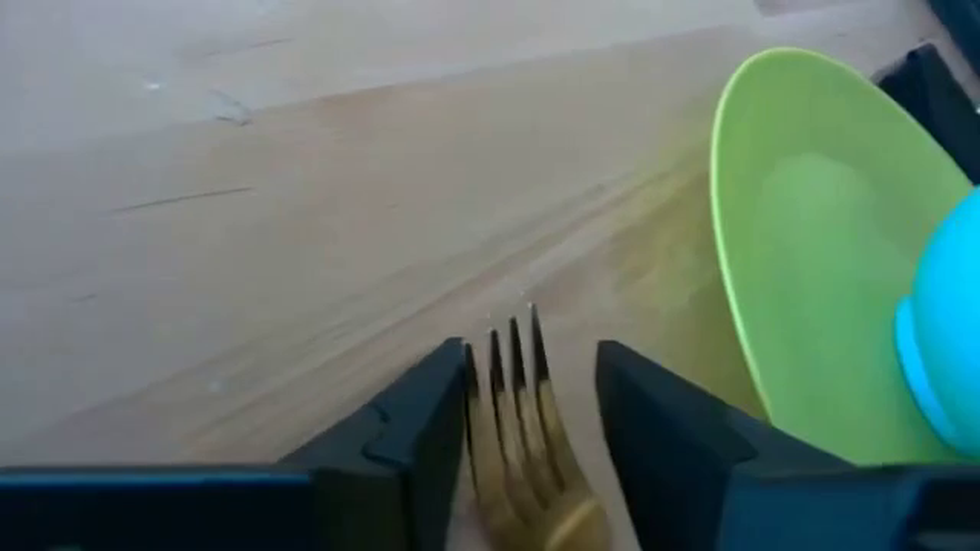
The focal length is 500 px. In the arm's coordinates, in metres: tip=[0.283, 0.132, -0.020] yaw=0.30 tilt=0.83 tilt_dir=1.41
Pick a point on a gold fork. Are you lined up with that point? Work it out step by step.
Gold fork: pixel (513, 450)
Spot straight below the gripper: (539, 366)
Offset right in the image: about -0.008 m
Offset up in the image: about -0.018 m
Image right, in the arm's axes = (cos(yaw), sin(yaw)) = (cos(0.30), sin(0.30)) = (0.955, 0.296)
Image up, in the arm's axes = (-sin(yaw), cos(yaw)) = (-0.296, 0.955)
Move = offset right * image right + offset up * image up = -0.008 * (0.955, 0.296) + (-0.018) * (-0.296, 0.955) = (-0.002, -0.020) m
Goal = tip + move = (0.283, 0.132) + (-0.002, -0.020) = (0.281, 0.112) m
Length of the move = sqrt((-0.002)^2 + (-0.020)^2) = 0.02010 m
Lined up (within 0.02 m)? 0.02010 >= 0.02, so no
